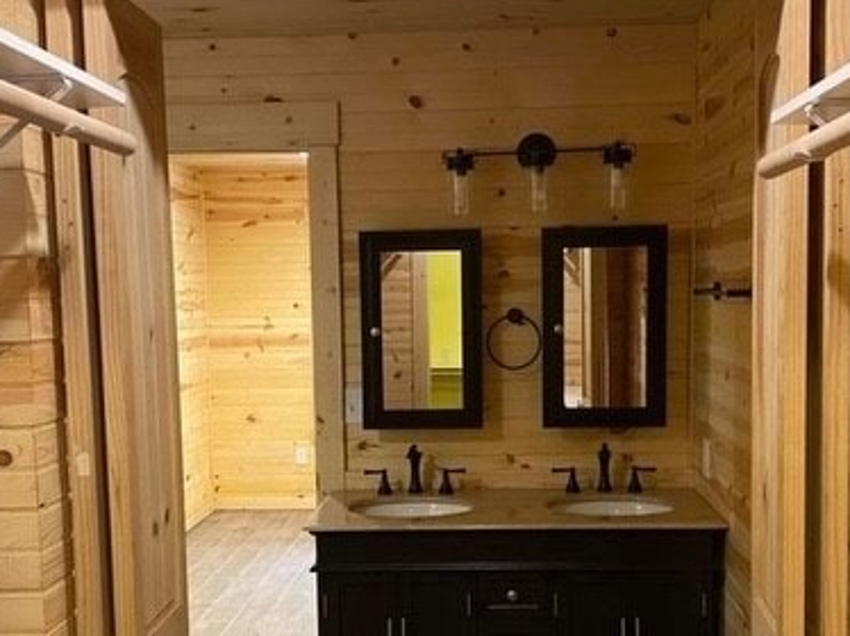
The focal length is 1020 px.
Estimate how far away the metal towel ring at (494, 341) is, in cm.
359.4
